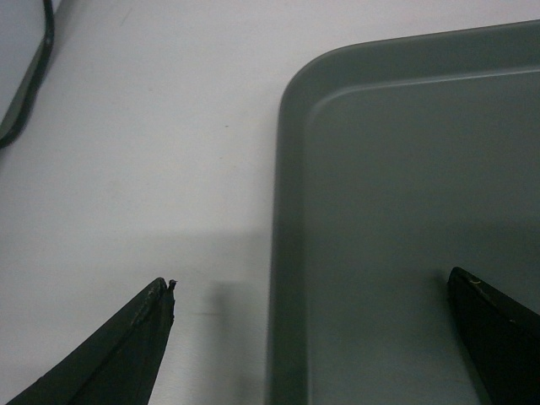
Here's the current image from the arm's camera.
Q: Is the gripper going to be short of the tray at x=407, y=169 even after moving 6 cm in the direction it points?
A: nope
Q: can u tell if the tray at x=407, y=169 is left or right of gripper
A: right
